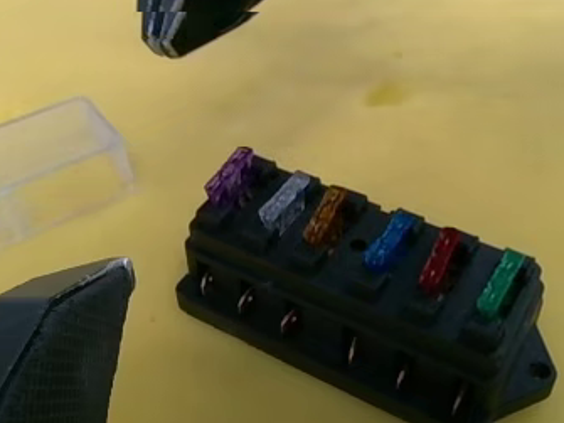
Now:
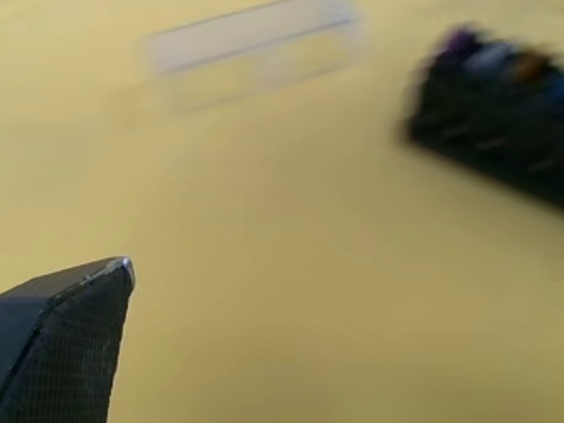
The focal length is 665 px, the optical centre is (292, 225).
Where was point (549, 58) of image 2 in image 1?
[351, 205]
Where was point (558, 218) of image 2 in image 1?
[385, 416]
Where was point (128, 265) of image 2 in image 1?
on the gripper
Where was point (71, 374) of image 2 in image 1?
on the gripper
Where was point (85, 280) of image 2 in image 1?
on the gripper
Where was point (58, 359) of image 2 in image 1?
on the gripper
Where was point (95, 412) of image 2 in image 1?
on the gripper
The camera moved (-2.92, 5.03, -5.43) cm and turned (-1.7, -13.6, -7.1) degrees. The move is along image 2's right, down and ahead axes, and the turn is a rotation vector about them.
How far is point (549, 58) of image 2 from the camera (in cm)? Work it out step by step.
In image 1: (351, 205)
Lens distortion: small
With the camera's turn undone = (351, 205) rotated by (1.7, 13.6, 7.1) degrees = (520, 202)
Disparity in y = 202 − 58 = 144 px
Pixels from centre = 202 − 225 = -23 px
Depth = (focal length × move down − pixels from centre × move ahead) ÷ disparity = (665 × 5.03 − (-23) × (-5.43)) ÷ 144 = (3344.95 − 124.89) ÷ 144 = 3220.06 ÷ 144 = 22.4 cm
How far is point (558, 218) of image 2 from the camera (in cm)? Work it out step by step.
In image 1: (385, 416)
Lens distortion: small
With the camera's turn undone = (385, 416) rotated by (1.7, 13.6, 7.1) degrees = (528, 426)
Disparity in y = 426 − 218 = 208 px
Pixels from centre = 426 − 225 = 201 px
Depth = (focal length × move down − pixels from centre × move ahead) ÷ disparity = (665 × 5.03 − 201 × (-5.43)) ÷ 208 = (3344.95 − (-1091.43)) ÷ 208 = 4436.38 ÷ 208 = 21.3 cm
